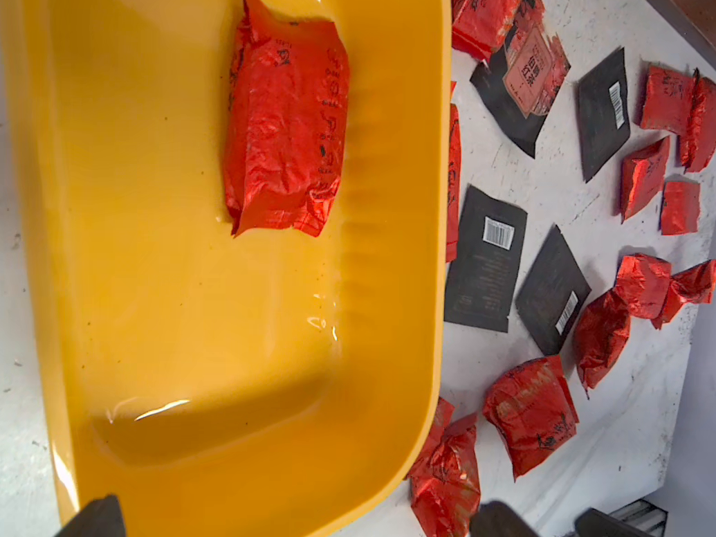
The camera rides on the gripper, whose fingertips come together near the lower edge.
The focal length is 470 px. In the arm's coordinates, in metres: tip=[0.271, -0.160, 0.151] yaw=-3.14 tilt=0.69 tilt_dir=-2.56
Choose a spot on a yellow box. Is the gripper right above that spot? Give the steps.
Yellow box: pixel (242, 360)
Spot straight below the gripper: (132, 357)
Gap right in the picture ≈ 0.052 m
Gap up in the picture ≈ -0.011 m
Picture right, in the arm's axes = (cos(yaw), sin(yaw)) = (cos(-3.14), sin(-3.14)) = (-1.000, -0.002)
Picture up, in the arm's axes = (-sin(yaw), cos(yaw)) = (0.002, -1.000)
Move = gap right * picture right + gap up * picture up = 0.052 * (-1.000, -0.002) + (-0.011) * (0.002, -1.000) = (-0.052, 0.011) m
Goal = tip + move = (0.271, -0.160) + (-0.052, 0.011) = (0.219, -0.149) m
Distance to move = sqrt((-0.052)^2 + 0.011^2) = 0.053 m
Lined up (within 0.02 m)? 0.053 >= 0.02, so no
